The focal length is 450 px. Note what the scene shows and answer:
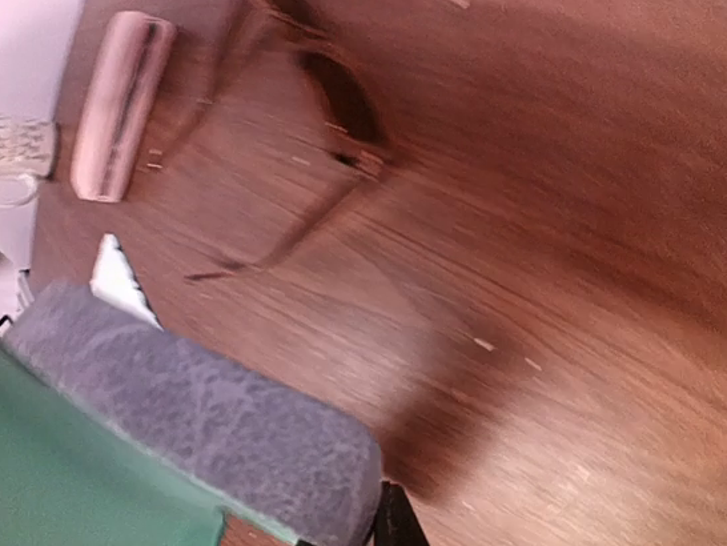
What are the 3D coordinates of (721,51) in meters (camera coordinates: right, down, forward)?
(0.131, -0.079, 0.114)

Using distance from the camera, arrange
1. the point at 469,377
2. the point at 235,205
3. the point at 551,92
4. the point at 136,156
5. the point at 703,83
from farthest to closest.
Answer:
the point at 136,156 → the point at 235,205 → the point at 469,377 → the point at 551,92 → the point at 703,83

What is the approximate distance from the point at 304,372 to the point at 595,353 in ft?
0.475

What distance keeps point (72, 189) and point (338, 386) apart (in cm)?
41.8

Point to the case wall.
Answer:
(189,424)

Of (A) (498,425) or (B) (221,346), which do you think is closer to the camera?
(A) (498,425)

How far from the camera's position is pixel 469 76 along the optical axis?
17.4 centimetres

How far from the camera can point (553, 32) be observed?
152 mm

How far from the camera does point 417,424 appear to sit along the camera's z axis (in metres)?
0.195

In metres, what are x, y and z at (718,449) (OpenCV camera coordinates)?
(0.129, 0.065, 0.121)

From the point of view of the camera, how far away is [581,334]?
0.153 metres

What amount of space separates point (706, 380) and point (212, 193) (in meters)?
0.278

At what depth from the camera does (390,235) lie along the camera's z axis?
200 millimetres

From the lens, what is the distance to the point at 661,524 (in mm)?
131

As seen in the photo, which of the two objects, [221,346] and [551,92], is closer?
[551,92]

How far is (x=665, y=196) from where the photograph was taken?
0.438ft

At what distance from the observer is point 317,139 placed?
223 mm

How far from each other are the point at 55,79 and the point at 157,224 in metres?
0.431
